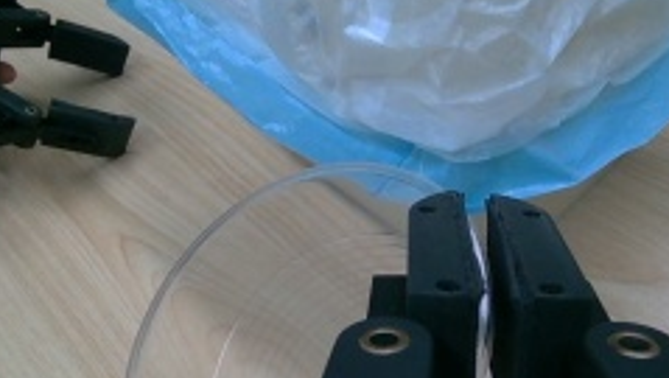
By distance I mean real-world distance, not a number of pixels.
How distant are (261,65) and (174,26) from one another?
1.42 inches

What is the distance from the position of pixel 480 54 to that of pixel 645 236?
0.459 ft

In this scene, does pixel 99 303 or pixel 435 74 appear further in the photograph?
pixel 99 303

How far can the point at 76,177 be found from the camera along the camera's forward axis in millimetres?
339

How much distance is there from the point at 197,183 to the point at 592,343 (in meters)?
0.265

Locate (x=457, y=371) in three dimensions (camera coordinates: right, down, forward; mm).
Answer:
(16, 24, 78)

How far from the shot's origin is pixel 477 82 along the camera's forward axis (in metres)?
0.138

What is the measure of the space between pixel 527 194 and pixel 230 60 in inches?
4.37

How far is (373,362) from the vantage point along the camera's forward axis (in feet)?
0.224

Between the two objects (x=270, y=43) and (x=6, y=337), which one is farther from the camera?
(x=6, y=337)

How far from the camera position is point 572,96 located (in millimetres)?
158

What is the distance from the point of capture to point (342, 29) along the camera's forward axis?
147mm

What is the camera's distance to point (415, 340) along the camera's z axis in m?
0.072

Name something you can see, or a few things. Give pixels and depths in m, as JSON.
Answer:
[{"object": "lined bin", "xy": [460, 23], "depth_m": 0.131}]

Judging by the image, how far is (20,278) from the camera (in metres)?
0.299

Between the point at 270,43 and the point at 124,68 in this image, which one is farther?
the point at 124,68

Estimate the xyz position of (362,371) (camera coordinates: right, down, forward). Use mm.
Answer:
(3, 20, 67)

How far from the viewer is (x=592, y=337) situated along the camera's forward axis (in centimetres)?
7.1
